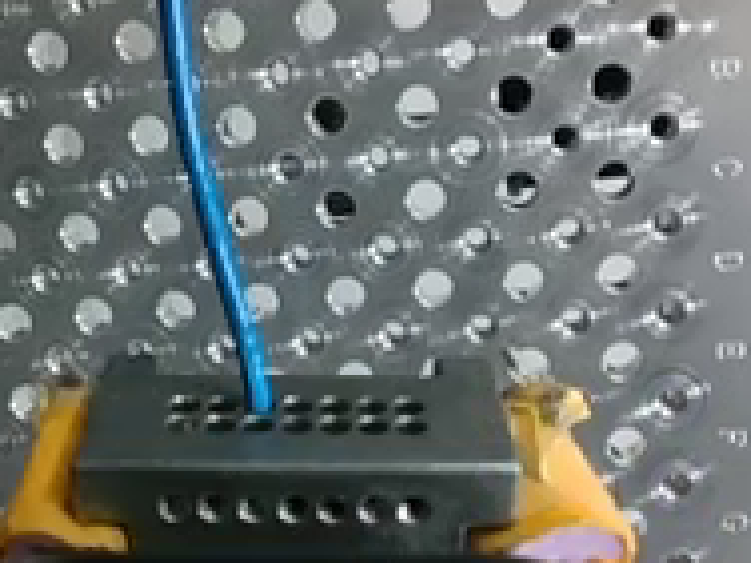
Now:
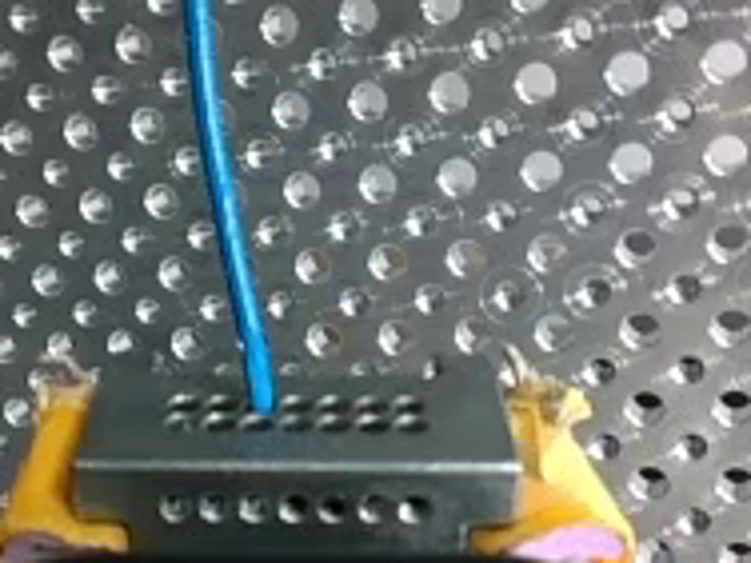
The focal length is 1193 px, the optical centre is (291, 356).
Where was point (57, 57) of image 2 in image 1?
out of view
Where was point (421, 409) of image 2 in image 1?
on the gripper
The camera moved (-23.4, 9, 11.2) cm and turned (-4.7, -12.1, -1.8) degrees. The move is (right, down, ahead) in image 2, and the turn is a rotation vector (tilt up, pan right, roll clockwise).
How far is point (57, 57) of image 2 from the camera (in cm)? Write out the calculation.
In image 1: out of view, so can't triangulate
Depth ≈ 31.5 cm
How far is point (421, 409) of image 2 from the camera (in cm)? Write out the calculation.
In image 1: it moves with the camera, so can't triangulate
Depth ≈ 12.5 cm
